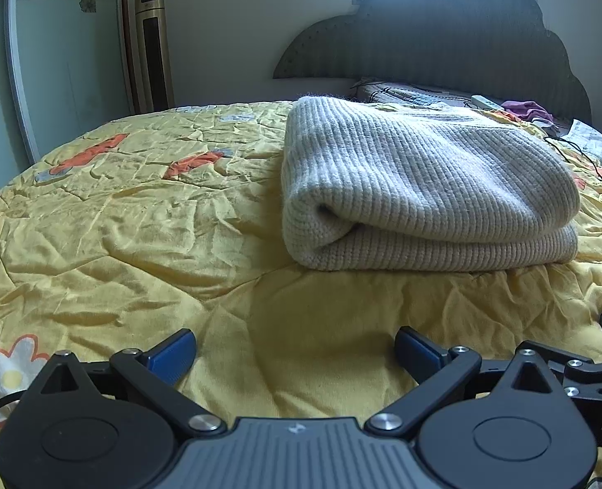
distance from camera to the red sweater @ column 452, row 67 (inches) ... Not found.
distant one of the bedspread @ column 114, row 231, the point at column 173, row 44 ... point at column 173, row 44
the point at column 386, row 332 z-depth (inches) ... 5.9
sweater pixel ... column 424, row 190
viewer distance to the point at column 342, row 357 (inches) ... 5.3
